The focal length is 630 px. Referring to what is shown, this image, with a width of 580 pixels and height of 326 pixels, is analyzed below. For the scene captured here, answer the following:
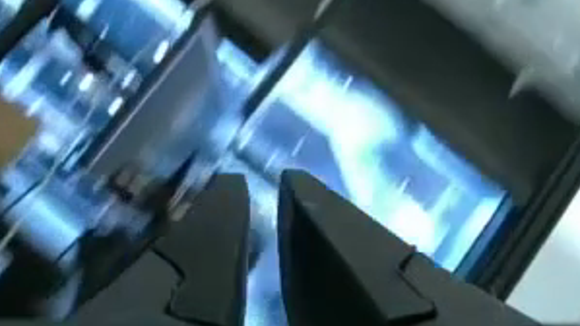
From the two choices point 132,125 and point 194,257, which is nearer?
point 194,257

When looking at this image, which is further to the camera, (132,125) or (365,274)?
(132,125)

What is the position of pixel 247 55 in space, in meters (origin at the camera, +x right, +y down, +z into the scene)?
(-0.233, -0.573, 3.298)

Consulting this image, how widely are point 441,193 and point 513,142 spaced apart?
1.531 ft

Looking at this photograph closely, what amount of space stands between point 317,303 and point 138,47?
3277mm

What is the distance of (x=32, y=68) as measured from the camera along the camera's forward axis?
105.80 inches

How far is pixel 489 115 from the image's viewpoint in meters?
3.541

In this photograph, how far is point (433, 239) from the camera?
3.630 meters

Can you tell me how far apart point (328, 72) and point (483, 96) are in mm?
845

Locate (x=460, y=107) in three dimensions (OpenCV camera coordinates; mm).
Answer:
(899, -306, 3495)

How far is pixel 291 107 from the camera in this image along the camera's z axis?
3.405 m

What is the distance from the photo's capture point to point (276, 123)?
3.388 metres

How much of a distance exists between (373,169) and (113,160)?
2507 mm

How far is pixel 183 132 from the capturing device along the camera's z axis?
137.6 cm

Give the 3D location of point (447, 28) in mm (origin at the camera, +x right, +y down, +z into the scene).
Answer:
(838, -737, 3476)

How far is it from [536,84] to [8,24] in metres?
3.098

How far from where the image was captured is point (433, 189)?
3.623 meters

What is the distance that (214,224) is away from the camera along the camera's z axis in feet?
0.273

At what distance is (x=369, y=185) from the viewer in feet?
11.589

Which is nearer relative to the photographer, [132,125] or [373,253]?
[373,253]

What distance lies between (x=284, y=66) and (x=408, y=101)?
0.686 m
